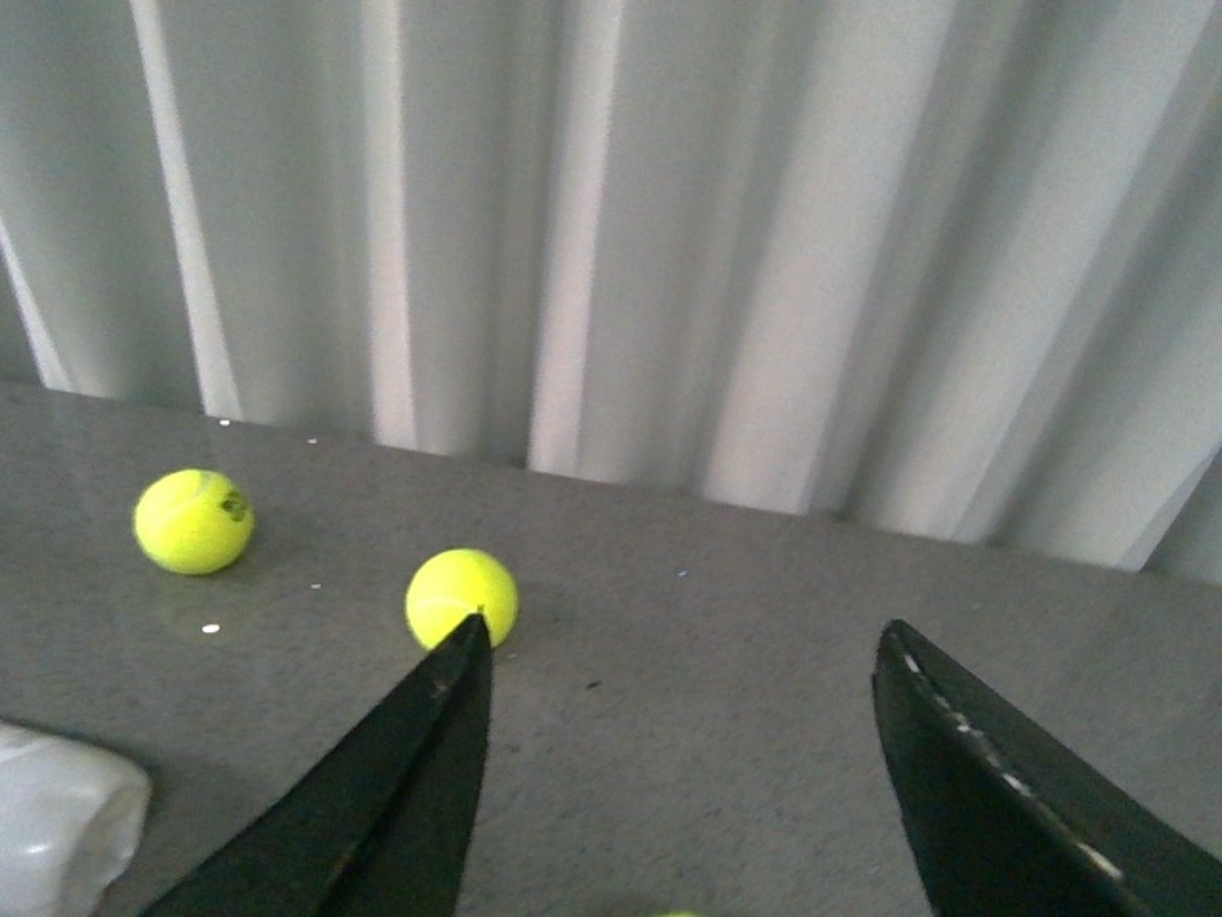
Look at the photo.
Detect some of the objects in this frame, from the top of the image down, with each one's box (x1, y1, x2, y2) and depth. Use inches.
1. white curtain: [0, 0, 1222, 581]; 22.7 in
2. yellow tennis ball: [134, 470, 254, 575]; 18.8 in
3. yellow tennis ball: [405, 548, 517, 650]; 17.7 in
4. white plastic bottle: [0, 722, 151, 917]; 12.3 in

